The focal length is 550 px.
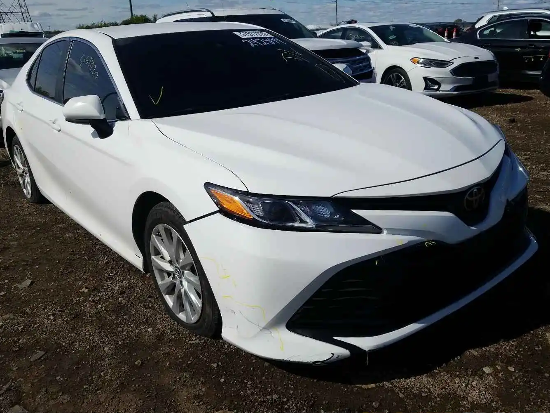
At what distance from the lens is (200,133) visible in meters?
2.73

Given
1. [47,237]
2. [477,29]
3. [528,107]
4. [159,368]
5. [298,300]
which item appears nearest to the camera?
[298,300]

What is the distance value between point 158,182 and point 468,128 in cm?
164

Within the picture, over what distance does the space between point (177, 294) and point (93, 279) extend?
1107mm

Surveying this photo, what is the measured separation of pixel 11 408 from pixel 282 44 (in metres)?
2.88

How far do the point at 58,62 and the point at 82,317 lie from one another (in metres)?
1.99

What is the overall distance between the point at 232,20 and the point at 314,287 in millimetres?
7732

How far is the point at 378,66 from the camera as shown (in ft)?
32.5

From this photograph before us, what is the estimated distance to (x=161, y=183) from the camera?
268 cm

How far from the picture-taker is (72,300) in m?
3.50

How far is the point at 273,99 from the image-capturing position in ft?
10.9

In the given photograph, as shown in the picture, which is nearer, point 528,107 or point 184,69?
point 184,69

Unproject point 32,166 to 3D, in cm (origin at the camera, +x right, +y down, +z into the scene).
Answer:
(-207, -34, 471)

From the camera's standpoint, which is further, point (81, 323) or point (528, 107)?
point (528, 107)

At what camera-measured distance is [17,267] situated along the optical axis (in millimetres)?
4039

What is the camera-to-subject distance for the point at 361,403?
94.0 inches

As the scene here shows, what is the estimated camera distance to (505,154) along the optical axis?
9.44 ft

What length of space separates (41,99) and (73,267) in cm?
134

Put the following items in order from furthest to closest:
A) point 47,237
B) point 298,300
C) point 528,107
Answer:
point 528,107
point 47,237
point 298,300

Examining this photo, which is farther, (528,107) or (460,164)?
(528,107)

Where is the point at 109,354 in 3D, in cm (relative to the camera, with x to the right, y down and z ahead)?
(-87, 77, 289)

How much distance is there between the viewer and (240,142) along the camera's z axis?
2600 mm

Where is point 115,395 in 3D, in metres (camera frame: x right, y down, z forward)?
(-0.74, 0.88, 2.56)
